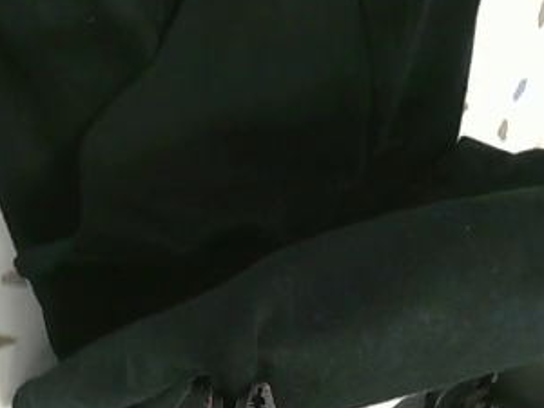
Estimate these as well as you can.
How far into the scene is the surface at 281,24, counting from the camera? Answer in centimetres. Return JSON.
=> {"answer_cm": 26.2}
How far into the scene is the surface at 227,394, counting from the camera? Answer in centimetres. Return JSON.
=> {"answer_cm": 12.9}
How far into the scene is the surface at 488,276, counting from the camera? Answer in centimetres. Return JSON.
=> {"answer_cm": 16.9}
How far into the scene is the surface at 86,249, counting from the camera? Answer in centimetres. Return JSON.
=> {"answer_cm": 23.4}
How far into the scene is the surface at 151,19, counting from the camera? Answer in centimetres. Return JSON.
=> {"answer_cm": 22.5}
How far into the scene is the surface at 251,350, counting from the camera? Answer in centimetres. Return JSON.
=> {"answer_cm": 14.1}
